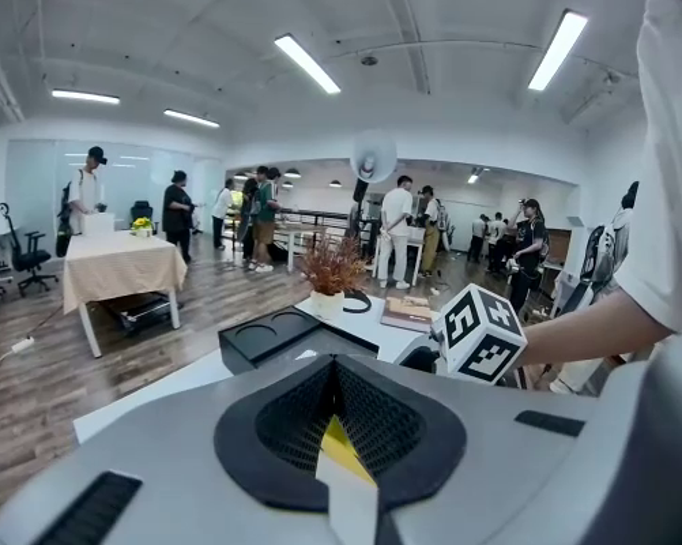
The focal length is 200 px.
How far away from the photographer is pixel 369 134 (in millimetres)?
519

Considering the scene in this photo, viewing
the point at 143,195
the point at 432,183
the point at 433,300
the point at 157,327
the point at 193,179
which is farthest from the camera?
the point at 432,183

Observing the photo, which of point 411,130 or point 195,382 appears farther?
point 411,130

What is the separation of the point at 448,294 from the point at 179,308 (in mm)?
3552

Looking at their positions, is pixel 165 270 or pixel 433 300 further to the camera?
pixel 433 300

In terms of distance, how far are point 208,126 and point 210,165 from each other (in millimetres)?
1066

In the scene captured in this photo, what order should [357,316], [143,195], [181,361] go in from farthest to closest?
[143,195]
[181,361]
[357,316]

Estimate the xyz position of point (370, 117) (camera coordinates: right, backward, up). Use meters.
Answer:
(0.559, -3.061, 2.731)

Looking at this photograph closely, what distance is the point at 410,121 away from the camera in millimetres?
2850

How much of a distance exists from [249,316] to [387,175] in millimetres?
1939

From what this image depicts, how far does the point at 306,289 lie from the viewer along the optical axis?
284.1 centimetres

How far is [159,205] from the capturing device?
3731 mm

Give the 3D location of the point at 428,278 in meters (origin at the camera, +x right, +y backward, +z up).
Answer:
(1.636, -3.732, -0.131)

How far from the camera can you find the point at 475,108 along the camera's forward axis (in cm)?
236.2

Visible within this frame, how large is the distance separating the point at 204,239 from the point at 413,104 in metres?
5.928

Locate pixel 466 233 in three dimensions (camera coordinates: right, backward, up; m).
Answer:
(3.692, -5.484, 1.086)

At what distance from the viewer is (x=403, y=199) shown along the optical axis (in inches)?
112.89

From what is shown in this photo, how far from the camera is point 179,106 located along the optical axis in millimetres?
3014

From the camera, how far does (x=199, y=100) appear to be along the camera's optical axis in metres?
3.161

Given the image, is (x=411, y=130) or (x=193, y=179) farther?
(x=193, y=179)

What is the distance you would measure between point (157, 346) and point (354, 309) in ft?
5.446

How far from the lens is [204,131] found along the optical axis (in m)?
3.965

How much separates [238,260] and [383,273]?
2.670 metres
